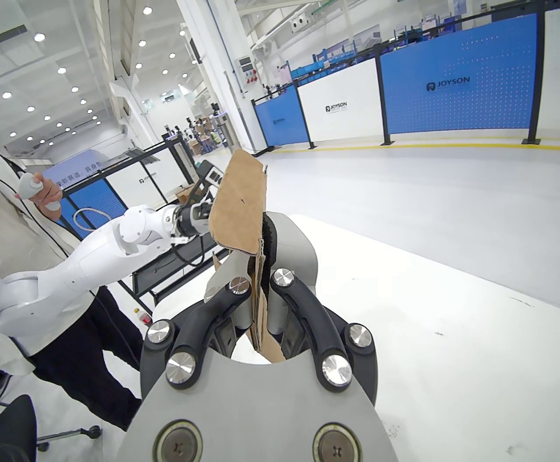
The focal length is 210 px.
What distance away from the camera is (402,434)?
240 millimetres

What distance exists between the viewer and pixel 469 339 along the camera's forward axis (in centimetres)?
29.1

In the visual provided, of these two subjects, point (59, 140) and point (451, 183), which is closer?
point (451, 183)

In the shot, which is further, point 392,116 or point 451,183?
point 392,116

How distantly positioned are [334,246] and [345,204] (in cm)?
156.6

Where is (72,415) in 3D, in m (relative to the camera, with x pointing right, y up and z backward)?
(-1.197, -1.202, -1.153)

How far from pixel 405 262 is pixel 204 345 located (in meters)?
0.498

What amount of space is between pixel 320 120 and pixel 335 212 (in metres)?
2.066

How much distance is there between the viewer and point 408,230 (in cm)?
145.0

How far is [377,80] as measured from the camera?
244.8 cm

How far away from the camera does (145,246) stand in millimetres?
411

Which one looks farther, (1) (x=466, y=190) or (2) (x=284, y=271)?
(1) (x=466, y=190)

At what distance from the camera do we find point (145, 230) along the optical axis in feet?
1.311

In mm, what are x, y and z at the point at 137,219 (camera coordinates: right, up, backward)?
(-252, 1, -406)

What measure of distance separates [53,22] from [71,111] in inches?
83.30

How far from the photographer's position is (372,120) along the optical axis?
2.748m

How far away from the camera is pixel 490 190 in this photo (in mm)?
1413
